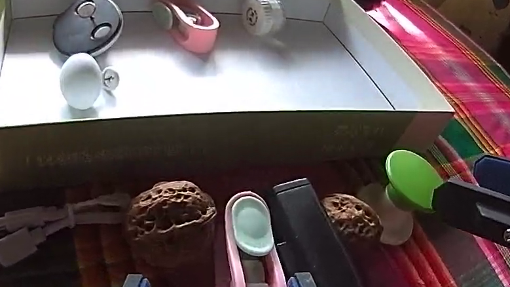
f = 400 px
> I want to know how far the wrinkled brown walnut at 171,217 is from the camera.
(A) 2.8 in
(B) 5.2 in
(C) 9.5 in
(B)
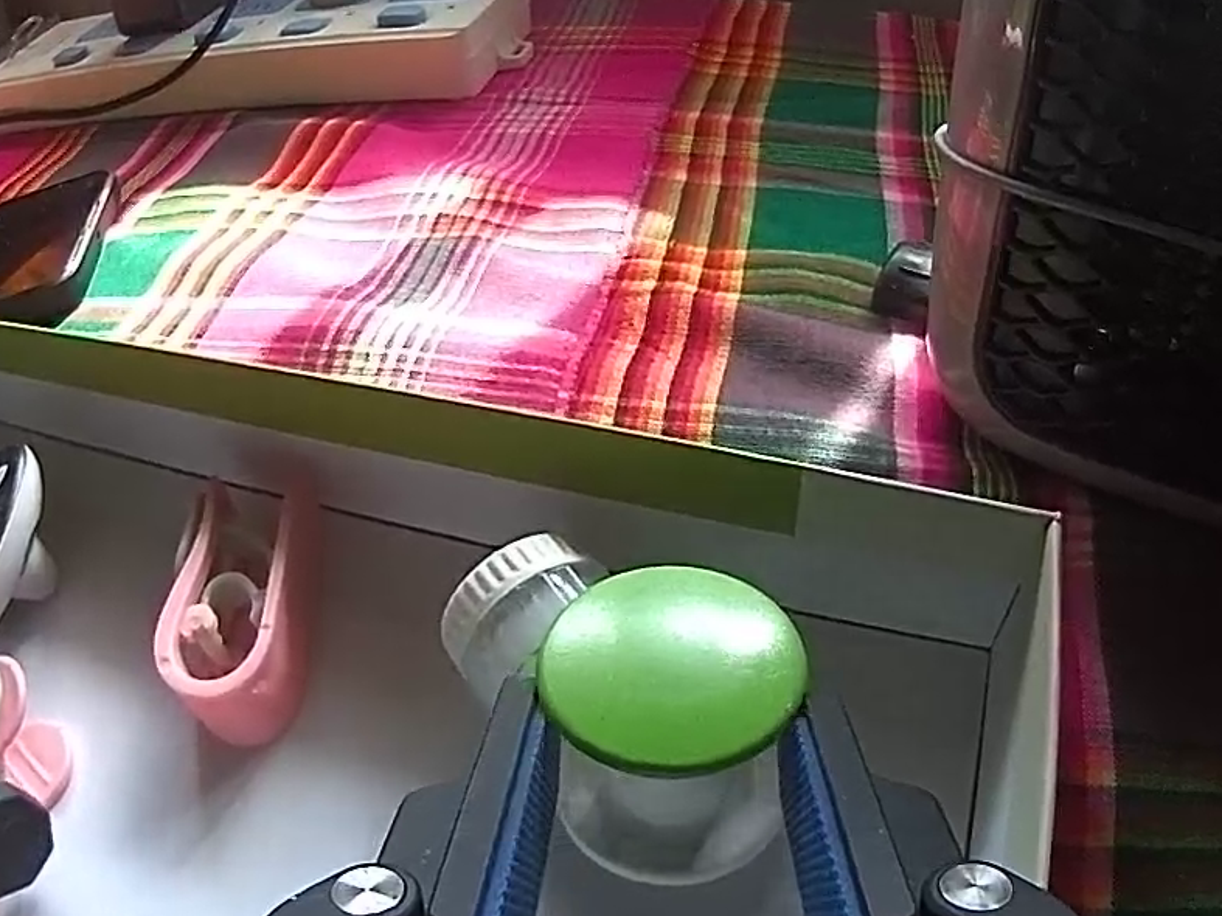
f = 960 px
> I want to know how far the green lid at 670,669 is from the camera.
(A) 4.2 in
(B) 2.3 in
(A)
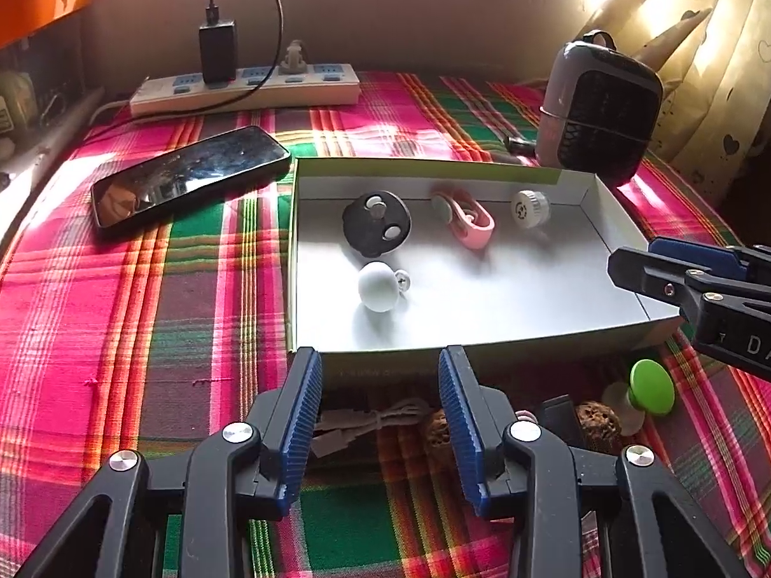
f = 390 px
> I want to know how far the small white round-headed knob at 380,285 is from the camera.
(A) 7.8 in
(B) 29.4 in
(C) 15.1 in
(A)
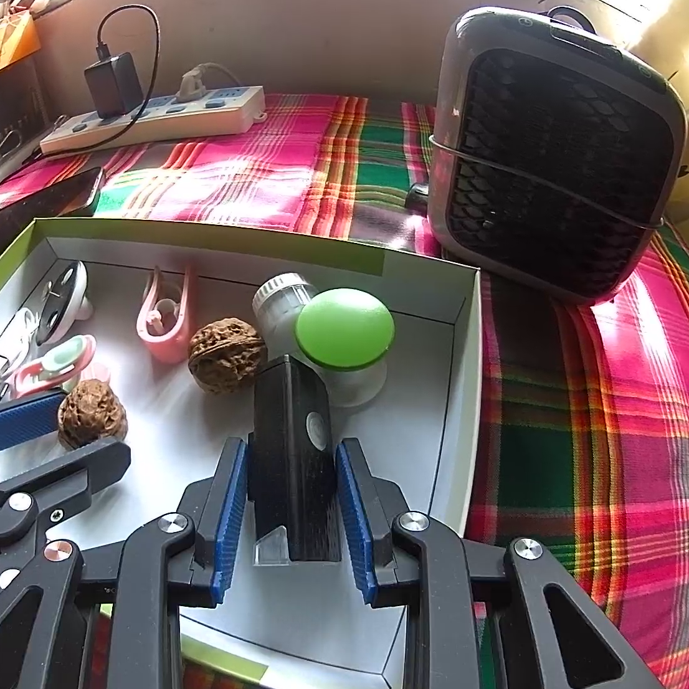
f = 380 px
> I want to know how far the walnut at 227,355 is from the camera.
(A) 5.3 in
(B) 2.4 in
(A)
